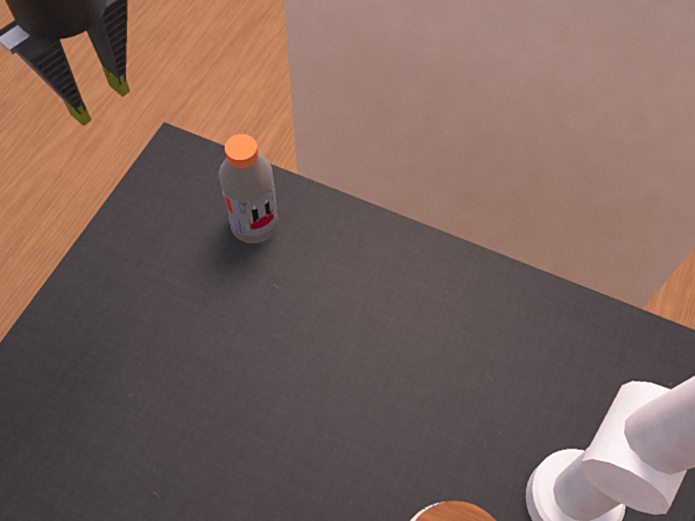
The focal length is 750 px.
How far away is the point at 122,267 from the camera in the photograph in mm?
787

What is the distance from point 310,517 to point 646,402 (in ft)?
1.034

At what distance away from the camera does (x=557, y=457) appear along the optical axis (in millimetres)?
660

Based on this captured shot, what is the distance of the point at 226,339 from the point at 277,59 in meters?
1.435

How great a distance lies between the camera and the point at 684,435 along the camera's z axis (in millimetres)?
428

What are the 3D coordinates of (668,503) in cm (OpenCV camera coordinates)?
(20.6, 15.6, 47.9)

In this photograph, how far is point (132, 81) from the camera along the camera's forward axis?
6.535 ft

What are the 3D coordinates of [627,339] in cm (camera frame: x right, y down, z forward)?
(28.2, 8.0, 75.5)

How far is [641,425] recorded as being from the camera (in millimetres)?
471

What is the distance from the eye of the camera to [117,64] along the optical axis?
0.585m

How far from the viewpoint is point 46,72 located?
1.740 feet

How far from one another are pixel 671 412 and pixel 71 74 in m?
0.467

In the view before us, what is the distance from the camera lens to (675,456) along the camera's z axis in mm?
449

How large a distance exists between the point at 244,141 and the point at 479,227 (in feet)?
2.406
